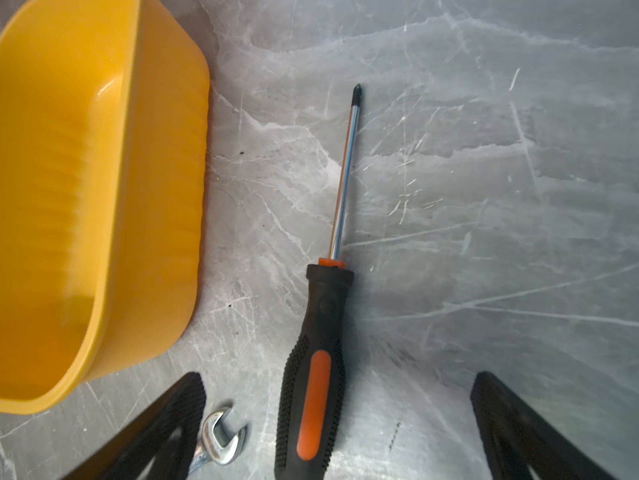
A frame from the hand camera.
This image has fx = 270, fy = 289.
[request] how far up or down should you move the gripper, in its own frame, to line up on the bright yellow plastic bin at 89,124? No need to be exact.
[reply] Up 61 mm
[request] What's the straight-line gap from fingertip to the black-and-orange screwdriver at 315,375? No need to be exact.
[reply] 31 mm
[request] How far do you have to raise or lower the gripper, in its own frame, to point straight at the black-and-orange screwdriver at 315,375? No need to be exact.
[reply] Down 21 mm
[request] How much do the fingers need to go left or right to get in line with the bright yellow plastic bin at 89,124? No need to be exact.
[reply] Left 228 mm
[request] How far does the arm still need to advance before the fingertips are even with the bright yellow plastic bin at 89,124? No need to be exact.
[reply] 200 mm
